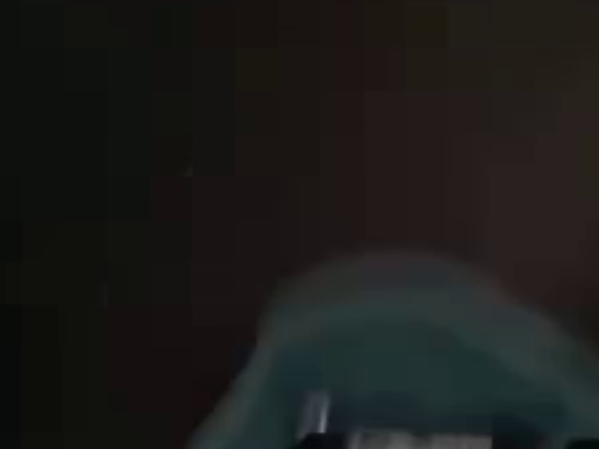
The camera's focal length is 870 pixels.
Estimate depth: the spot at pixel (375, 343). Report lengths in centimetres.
Approximately 20.5 cm.

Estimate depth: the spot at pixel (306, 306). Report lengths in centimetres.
Approximately 20.7 cm.

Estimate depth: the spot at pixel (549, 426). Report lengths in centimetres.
Approximately 20.3 cm.

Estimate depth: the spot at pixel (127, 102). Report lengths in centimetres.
Approximately 21.2 cm.

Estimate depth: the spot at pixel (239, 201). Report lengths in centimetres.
Approximately 21.0 cm.

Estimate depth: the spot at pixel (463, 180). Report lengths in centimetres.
Approximately 21.0 cm.

